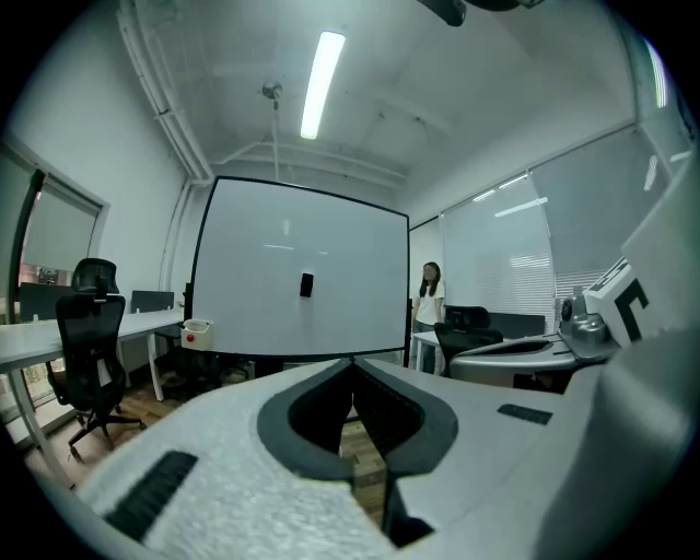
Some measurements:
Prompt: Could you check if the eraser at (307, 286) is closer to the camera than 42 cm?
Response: No.

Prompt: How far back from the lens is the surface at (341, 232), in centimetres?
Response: 88.5 cm.

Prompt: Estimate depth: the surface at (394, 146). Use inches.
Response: 92.8 in.

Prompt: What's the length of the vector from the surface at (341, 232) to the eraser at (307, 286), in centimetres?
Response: 34.9 cm.

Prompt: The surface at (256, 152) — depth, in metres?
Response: 2.220 m.

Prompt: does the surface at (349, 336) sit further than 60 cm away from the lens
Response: Yes.

